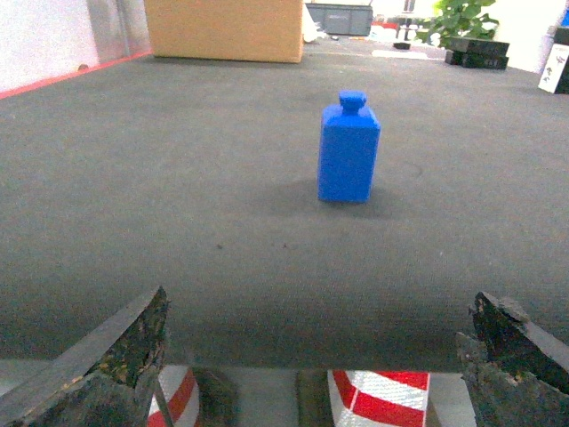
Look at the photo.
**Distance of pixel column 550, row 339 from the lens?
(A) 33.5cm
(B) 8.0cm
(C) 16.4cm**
B

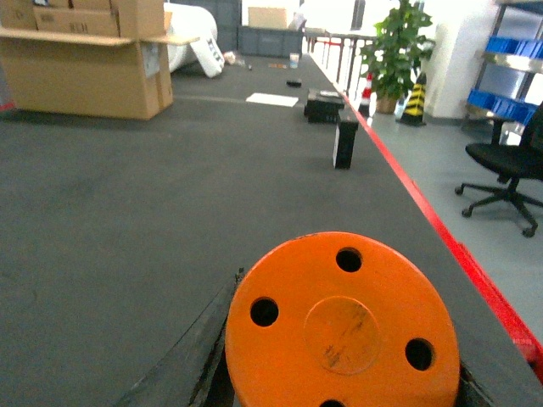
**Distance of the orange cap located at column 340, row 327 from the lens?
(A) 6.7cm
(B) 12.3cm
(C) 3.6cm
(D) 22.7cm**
A

